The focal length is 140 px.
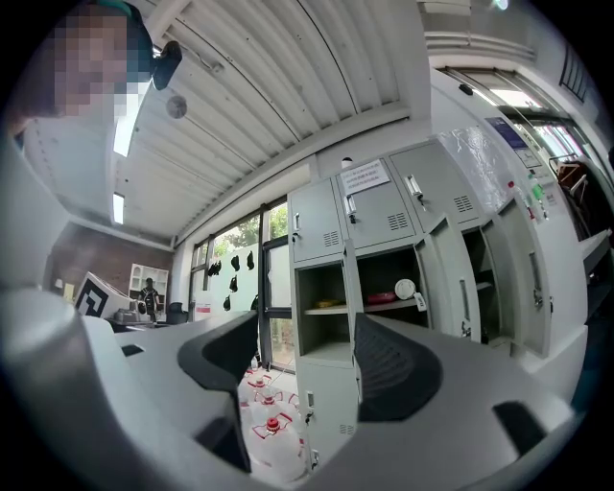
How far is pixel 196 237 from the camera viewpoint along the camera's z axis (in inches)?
118.13

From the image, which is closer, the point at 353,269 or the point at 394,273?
the point at 353,269

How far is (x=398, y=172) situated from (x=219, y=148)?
195.4 cm

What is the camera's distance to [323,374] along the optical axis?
0.50 metres

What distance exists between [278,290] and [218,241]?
204.7cm

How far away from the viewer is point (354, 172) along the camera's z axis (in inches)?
27.13

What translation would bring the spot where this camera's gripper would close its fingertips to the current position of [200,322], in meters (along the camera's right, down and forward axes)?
(-0.046, -0.013, -0.050)

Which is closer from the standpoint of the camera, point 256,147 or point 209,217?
point 256,147

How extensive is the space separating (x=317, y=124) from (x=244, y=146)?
0.92 m

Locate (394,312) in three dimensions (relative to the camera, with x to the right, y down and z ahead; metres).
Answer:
(0.498, 0.399, 0.700)

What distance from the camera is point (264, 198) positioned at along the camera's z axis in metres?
2.07

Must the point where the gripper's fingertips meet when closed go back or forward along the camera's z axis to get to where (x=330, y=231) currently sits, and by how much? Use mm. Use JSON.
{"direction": "forward", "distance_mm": 568}

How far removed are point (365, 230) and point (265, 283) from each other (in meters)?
1.53

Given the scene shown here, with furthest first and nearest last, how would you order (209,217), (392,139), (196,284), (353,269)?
(196,284), (209,217), (392,139), (353,269)

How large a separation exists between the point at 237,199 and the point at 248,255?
0.91 meters

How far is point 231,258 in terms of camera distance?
2.36 meters

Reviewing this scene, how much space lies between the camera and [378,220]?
1.876ft

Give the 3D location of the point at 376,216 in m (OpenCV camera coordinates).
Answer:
(0.299, -0.110, 0.581)

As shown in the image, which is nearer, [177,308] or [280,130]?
[280,130]

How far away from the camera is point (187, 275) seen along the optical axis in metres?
3.01

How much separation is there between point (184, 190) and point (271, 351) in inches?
109.79

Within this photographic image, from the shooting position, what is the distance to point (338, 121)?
4.373 feet

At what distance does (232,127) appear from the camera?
49.41 inches

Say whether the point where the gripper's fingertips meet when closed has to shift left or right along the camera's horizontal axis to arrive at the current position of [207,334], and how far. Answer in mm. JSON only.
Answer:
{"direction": "left", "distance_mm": 35}

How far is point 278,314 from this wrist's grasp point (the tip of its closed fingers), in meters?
1.65

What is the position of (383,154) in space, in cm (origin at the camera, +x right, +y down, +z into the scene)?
(39.4, -44.9, 63.1)

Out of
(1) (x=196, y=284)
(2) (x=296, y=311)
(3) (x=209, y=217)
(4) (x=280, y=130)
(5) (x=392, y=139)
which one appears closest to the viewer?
(2) (x=296, y=311)
